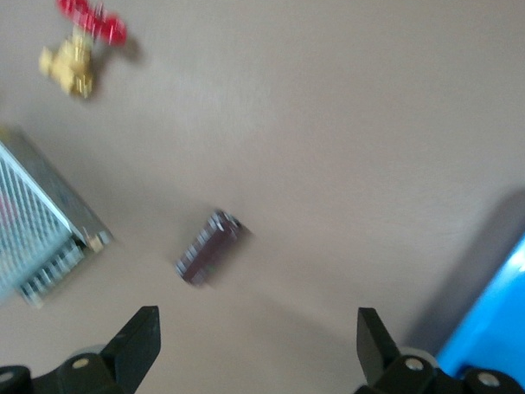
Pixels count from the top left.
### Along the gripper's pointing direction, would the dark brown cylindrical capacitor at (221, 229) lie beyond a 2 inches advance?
Yep.

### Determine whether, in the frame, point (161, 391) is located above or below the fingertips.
Below.

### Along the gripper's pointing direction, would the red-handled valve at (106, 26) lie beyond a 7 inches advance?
Nope.

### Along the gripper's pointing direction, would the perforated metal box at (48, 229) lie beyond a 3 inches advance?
Yep.

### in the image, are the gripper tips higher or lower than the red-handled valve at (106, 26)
Lower.

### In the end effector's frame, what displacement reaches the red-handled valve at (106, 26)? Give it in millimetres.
Left: 126 millimetres / up: 189 millimetres / forward: 115 millimetres.

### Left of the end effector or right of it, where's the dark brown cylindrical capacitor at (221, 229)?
Left.

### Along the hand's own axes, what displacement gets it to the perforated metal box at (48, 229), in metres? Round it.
Left: 0.18 metres / up: 0.03 metres / forward: 0.11 metres.

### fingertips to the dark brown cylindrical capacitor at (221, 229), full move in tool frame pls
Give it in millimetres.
Left: 37 millimetres / up: 27 millimetres / forward: 111 millimetres.

